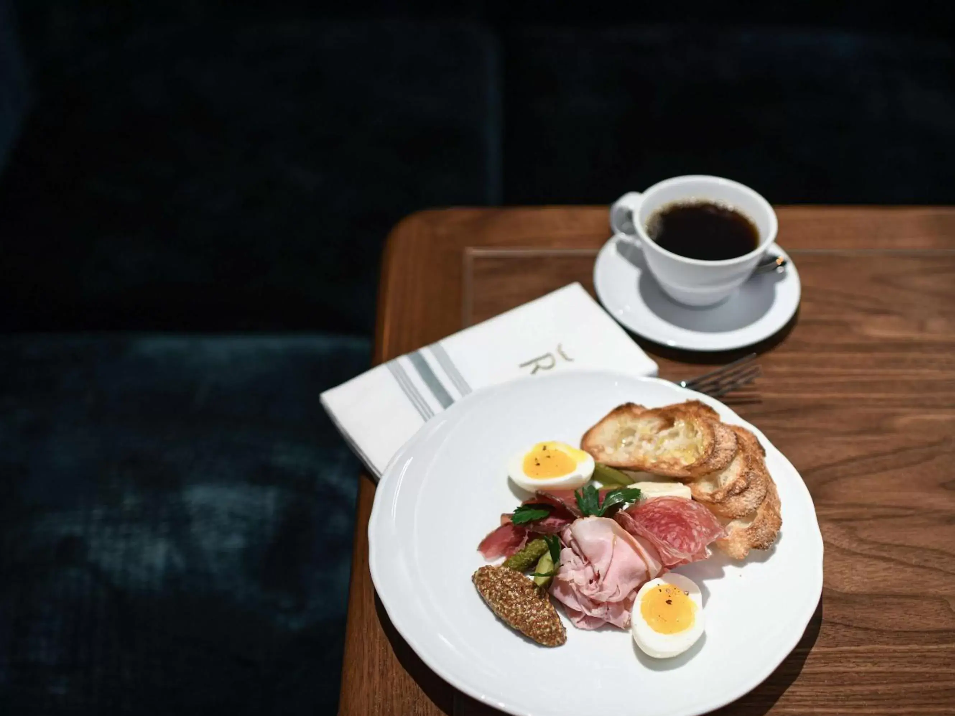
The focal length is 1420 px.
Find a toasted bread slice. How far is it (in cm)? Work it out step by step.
Position in the image: (662, 440)
Edges: (583, 437), (736, 441)
Span in the image = sqrt((736 - 583)^2 + (441 - 437)^2) = 153 px
True span ≈ 9.8 cm
Depth = focal length * true span / span in the image = 1420 * 9.8 / 153 = 91.0 cm
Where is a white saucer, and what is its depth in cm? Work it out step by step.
Position in the image: (688, 320)
Edges: (595, 290), (791, 316)
Span in the image = sqrt((791 - 595)^2 + (316 - 290)^2) = 198 px
True span ≈ 14.4 cm
Depth = focal length * true span / span in the image = 1420 * 14.4 / 198 = 103.3 cm
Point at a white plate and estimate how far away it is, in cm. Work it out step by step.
Position in the image: (602, 659)
Edges: (375, 498), (792, 646)
Span in the image = sqrt((792 - 375)^2 + (646 - 498)^2) = 442 px
True span ≈ 26.5 cm
Depth = focal length * true span / span in the image = 1420 * 26.5 / 442 = 85.1 cm
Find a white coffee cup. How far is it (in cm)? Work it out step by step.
Position in the image: (694, 269)
Edges: (610, 215), (772, 256)
Span in the image = sqrt((772 - 610)^2 + (256 - 215)^2) = 167 px
True span ≈ 11.9 cm
Depth = focal length * true span / span in the image = 1420 * 11.9 / 167 = 101.2 cm
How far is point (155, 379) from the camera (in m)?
1.260
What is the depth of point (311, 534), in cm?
114.5
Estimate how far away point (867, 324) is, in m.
1.036
